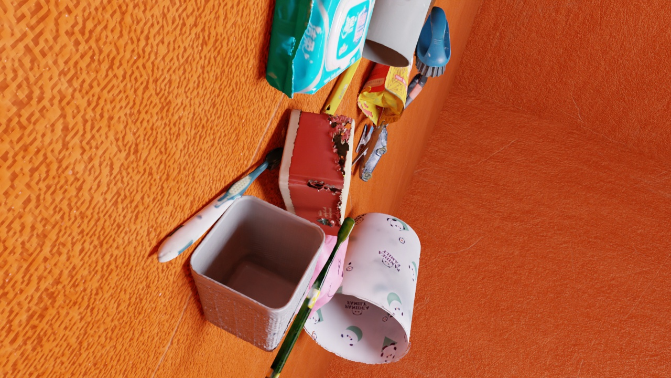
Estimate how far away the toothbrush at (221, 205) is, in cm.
40.4
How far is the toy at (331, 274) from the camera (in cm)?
77.1
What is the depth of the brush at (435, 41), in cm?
78.9
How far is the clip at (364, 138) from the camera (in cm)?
88.5
